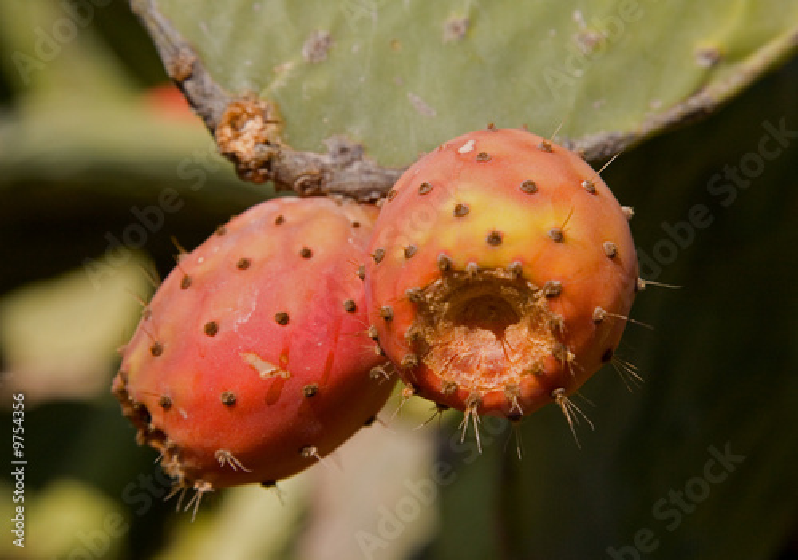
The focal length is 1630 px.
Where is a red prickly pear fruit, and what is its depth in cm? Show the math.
Pixel: (500, 275)
Edges: (474, 412), (525, 131)
Size in pixels = √((525 - 474)² + (412 - 131)²) = 286 px
Physical size ≈ 5.5 cm
Distance = focal length · physical size / size in pixels = 1630 · 5.5 / 286 = 31.3 cm
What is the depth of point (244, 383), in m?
0.349
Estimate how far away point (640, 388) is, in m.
0.451
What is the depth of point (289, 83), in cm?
39.7
